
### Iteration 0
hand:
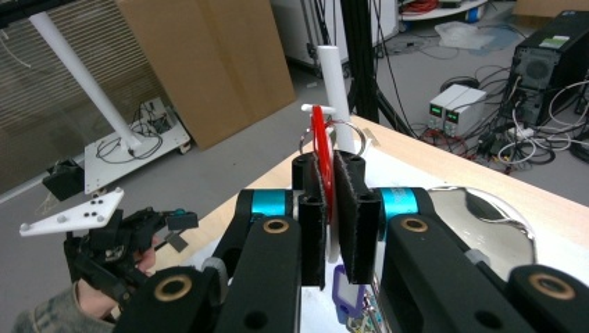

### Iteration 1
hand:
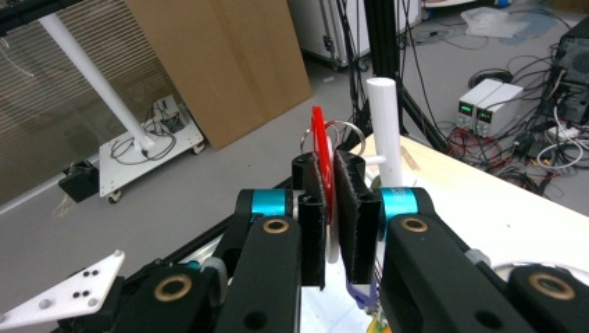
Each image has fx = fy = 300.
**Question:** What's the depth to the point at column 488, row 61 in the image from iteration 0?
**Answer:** 6.1ft.

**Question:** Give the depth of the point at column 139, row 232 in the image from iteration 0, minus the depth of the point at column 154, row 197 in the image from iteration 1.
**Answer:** -4.2ft.

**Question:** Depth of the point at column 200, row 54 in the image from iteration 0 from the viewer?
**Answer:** 5.2ft.

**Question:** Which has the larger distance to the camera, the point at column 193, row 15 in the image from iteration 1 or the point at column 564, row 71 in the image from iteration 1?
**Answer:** The point at column 193, row 15 in the image from iteration 1.

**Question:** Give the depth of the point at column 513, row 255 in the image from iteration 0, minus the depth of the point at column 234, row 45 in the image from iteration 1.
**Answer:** -4.2ft.

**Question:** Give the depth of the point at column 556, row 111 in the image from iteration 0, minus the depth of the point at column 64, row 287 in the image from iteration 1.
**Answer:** 3.6ft.

